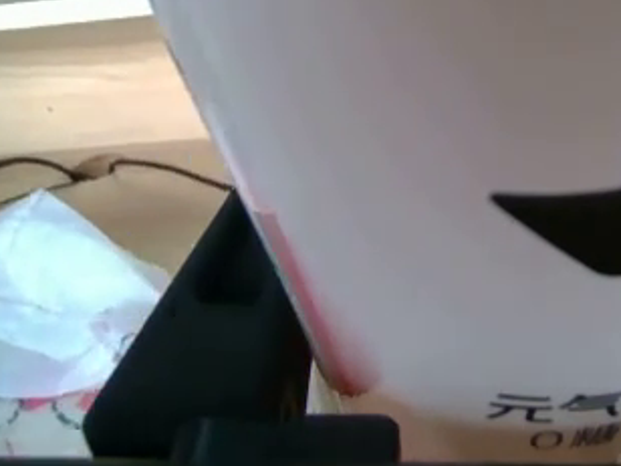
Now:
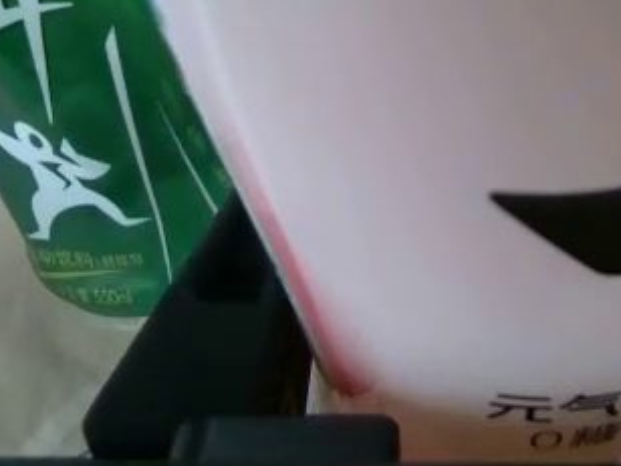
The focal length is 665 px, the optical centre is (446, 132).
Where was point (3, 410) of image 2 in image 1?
out of view
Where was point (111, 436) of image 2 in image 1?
on the gripper
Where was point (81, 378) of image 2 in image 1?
out of view
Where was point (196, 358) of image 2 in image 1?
on the gripper
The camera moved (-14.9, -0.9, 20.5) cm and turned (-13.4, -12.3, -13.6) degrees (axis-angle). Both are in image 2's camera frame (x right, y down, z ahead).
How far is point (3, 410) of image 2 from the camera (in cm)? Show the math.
In image 1: out of view, so can't triangulate
Depth by eye: about 15.3 cm
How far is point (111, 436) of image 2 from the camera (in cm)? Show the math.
In image 1: it moves with the camera, so can't triangulate
Depth by eye: about 6.5 cm
